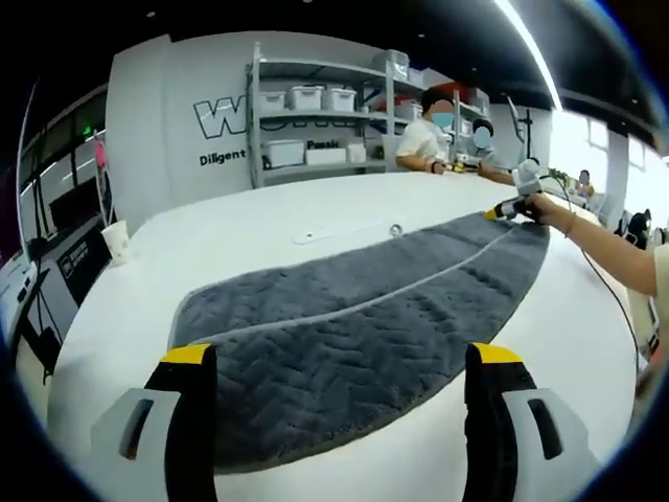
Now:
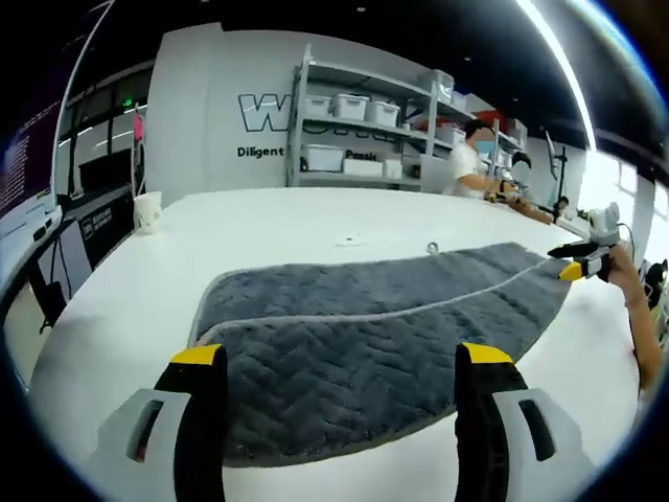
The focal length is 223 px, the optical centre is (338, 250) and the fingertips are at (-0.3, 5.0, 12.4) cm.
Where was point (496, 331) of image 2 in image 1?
[464, 310]
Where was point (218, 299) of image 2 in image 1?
[187, 320]
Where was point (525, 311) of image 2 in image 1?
[496, 284]
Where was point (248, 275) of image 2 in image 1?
[212, 290]
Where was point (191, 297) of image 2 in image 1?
[164, 321]
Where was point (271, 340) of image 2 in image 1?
[234, 354]
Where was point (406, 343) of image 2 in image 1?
[365, 338]
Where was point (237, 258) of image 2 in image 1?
[203, 273]
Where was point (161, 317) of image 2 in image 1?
[141, 345]
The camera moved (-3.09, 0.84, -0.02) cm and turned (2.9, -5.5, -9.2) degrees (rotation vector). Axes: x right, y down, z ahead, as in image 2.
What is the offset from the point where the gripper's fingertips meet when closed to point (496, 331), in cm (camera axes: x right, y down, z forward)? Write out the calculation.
Same point in image 1: (464, 310)
Lens distortion: too large to triangulate
Depth ≈ 18.4 cm
Right of the camera ≈ 16.9 cm
Down from the camera ≈ 8.6 cm
From the fingertips = (right, down, depth) - fingertips = (16.9, 8.6, 18.4) - (-0.3, 5.0, 12.4) = (17.2, 3.6, 6.0) cm
If I closed now, would that point be between the fingertips? no
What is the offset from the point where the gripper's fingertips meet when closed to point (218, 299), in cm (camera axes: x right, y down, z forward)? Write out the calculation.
Same point in image 1: (187, 320)
Lens distortion: too large to triangulate
Depth ≈ 20.3 cm
Right of the camera ≈ -12.5 cm
Down from the camera ≈ 5.1 cm
From the fingertips = (right, down, depth) - fingertips = (-12.5, 5.1, 20.3) - (-0.3, 5.0, 12.4) = (-12.2, 0.1, 7.9) cm
If I closed now, would that point be between the fingertips? no
